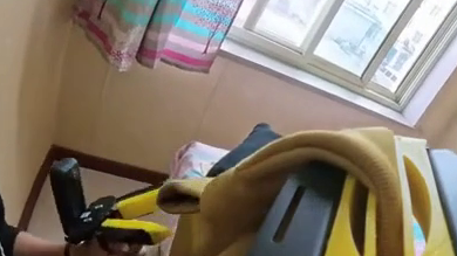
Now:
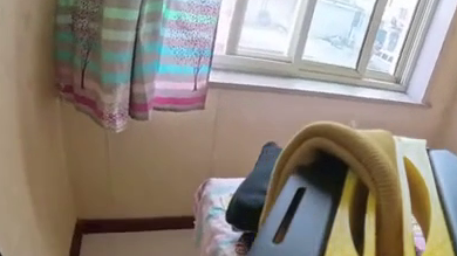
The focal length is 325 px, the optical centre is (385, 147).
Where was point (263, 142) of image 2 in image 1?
[255, 121]
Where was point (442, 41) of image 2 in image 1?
[449, 74]
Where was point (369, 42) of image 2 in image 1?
[380, 56]
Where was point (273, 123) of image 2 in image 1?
[270, 106]
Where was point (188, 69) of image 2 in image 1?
[203, 31]
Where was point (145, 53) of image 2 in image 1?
[169, 3]
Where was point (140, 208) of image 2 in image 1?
[116, 152]
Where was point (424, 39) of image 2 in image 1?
[433, 67]
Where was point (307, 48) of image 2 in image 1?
[320, 45]
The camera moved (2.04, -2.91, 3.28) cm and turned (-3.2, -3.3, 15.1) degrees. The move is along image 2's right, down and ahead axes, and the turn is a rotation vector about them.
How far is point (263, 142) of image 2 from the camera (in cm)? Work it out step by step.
Same point in image 1: (255, 121)
Lens distortion: too large to triangulate
Depth ~ 199.0 cm
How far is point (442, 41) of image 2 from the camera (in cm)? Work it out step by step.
Same point in image 1: (449, 74)
Lens distortion: small
Without the rotation = (449, 74) rotated by (3.2, 3.3, -15.1) degrees = (445, 37)
Disparity in y = 37 - 41 = -4 px, too small to triangulate
Depth ~ 245.6 cm
